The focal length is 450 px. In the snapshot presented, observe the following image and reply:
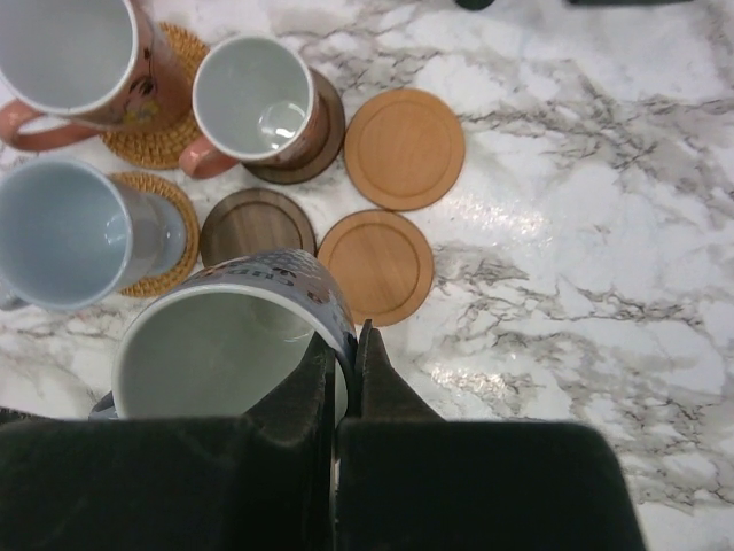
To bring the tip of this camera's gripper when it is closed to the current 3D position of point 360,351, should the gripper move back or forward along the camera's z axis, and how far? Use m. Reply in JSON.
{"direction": "back", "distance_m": 0.030}

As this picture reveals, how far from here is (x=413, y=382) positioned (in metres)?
0.36

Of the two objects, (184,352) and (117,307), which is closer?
(184,352)

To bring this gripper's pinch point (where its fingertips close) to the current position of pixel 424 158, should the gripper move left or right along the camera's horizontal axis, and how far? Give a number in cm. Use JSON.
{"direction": "right", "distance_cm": 4.7}

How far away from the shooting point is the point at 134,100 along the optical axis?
0.25 metres

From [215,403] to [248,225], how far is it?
0.690 ft

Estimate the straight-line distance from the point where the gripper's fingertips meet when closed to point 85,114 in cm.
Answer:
20.2

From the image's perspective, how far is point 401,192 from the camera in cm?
34.0

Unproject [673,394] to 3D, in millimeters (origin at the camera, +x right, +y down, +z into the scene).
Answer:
(244, 93, 357)

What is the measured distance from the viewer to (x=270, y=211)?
344mm

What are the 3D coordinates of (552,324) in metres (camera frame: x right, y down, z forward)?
(0.144, 0.037, 0.354)

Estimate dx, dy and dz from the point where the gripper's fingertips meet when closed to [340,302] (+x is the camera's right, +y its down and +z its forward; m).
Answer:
(-0.004, -0.011, 0.004)

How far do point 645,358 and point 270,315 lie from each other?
311 millimetres

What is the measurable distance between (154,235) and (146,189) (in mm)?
73

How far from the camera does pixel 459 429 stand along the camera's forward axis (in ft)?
0.11

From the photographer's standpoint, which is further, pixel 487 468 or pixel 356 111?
pixel 356 111

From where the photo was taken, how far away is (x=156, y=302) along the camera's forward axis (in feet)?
0.38

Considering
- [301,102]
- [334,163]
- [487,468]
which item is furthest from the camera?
[334,163]

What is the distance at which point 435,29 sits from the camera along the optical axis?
1.095ft

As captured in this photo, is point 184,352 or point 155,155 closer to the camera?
point 184,352

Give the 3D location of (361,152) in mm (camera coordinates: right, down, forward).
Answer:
(-6, -94, 337)

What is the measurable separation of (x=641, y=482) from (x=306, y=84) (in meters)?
0.40

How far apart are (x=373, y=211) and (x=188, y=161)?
0.440 ft

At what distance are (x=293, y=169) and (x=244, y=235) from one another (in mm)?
63

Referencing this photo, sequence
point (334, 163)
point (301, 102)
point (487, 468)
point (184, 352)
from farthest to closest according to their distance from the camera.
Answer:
point (334, 163) → point (301, 102) → point (184, 352) → point (487, 468)

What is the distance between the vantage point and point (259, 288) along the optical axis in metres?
0.12

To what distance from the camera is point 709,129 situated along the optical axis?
33.7 centimetres
